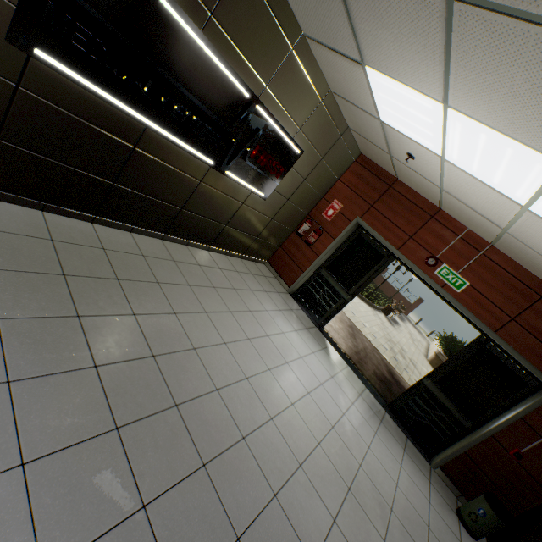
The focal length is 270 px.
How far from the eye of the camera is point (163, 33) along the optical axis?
8.05 ft

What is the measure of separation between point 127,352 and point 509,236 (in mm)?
4817

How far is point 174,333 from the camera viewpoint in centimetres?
289

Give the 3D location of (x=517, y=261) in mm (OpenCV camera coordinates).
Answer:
(3848, -152, 4238)

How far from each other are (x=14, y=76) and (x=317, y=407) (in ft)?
14.9

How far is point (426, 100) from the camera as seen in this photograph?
8.25ft

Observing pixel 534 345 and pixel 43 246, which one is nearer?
pixel 43 246

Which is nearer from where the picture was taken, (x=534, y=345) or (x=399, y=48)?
(x=399, y=48)

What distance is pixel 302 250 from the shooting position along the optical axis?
627cm

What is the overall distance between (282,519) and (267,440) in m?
0.60

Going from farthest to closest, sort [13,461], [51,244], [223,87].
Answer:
[223,87], [51,244], [13,461]

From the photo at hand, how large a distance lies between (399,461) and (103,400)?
13.7 ft

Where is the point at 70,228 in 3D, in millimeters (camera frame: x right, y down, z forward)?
(-2249, -480, 3043)

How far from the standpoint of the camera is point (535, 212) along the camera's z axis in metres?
2.72

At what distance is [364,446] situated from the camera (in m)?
3.70

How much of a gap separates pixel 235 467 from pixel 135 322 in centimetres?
158

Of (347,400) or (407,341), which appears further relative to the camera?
(407,341)

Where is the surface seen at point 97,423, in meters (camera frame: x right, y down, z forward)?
(-1.15, 1.02, 1.80)

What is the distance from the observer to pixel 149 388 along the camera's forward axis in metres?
2.24

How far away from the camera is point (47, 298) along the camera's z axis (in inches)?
87.8

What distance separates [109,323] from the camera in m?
2.45

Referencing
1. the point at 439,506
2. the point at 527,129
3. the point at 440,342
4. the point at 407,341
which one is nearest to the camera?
the point at 527,129

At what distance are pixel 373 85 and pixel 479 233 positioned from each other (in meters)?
3.06
